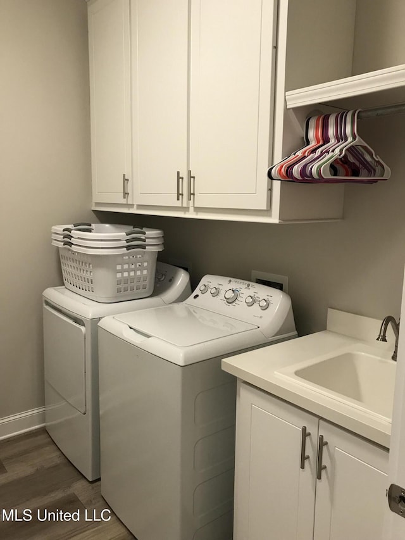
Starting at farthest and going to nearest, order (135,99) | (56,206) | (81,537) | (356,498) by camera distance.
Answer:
(56,206), (135,99), (81,537), (356,498)

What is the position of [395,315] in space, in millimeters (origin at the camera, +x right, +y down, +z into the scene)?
(724, 171, 1725)

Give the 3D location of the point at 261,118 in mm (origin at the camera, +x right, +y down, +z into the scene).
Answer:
(207, -536, 1626)

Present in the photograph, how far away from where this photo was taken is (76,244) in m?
2.25

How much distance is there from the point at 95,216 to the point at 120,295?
0.79 meters

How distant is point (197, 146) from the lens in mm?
1926

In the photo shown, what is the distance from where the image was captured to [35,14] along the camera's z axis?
8.18 feet

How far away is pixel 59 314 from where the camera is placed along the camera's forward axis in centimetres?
239

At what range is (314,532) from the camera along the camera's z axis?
52.7 inches

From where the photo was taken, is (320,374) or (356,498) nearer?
(356,498)

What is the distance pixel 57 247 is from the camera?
8.96 feet

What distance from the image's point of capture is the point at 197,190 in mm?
1963

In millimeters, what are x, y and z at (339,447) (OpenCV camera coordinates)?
(375, 487, 1256)

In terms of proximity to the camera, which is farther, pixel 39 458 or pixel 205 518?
pixel 39 458

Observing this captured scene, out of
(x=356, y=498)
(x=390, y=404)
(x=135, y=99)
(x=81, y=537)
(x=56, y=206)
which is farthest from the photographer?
(x=56, y=206)

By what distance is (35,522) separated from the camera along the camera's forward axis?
6.61 feet

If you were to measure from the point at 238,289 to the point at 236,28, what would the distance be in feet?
3.51

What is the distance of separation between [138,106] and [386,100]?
1189 millimetres

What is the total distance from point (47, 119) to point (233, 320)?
5.22 feet

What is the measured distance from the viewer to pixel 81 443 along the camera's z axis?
2291 millimetres

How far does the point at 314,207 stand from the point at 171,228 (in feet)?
4.26

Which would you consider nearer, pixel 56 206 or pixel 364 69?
pixel 364 69

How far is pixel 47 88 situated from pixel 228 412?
6.63ft
